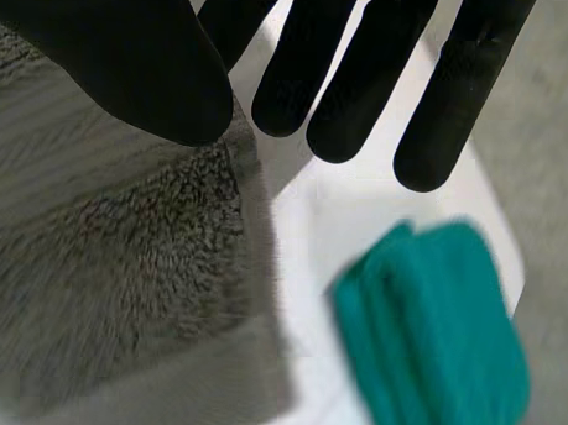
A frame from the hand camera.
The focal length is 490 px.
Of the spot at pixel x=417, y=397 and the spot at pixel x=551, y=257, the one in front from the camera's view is the spot at pixel x=417, y=397.
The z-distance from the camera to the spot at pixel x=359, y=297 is 30.4cm.
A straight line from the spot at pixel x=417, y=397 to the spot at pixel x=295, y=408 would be 7.4cm long.
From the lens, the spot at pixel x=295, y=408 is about 28.1cm away.
